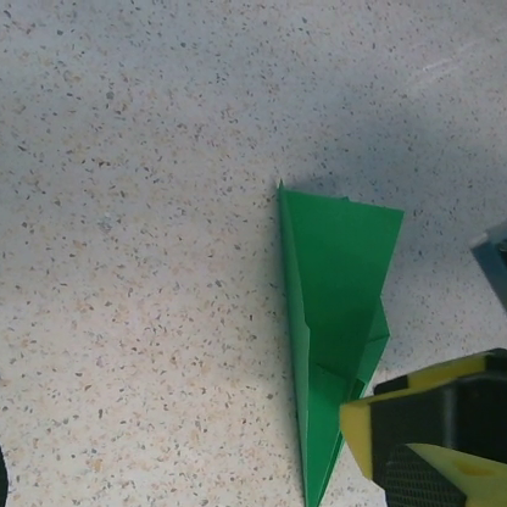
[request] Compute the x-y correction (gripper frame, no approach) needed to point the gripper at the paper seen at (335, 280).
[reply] 0.084 meters right; 0.052 meters down
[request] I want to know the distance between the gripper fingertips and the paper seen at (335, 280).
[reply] around 0.218 meters
